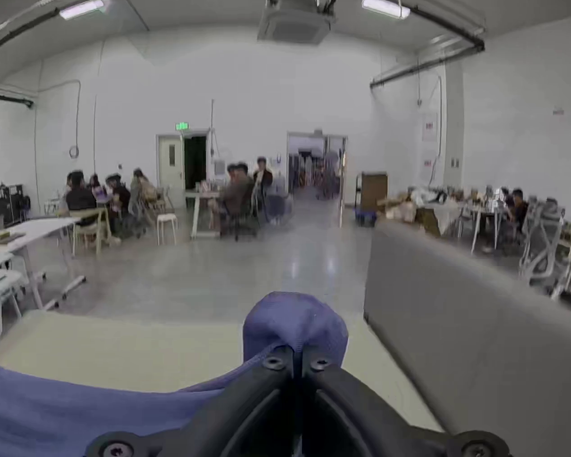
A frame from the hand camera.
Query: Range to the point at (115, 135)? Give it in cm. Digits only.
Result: 565.1
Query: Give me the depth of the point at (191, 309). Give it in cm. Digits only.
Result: 211.7
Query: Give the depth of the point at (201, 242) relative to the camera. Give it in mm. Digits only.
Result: 3944
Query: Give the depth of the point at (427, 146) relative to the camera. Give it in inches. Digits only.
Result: 262.9
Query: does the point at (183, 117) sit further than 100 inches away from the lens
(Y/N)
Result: Y.
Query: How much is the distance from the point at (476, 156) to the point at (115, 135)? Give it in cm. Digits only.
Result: 978.4
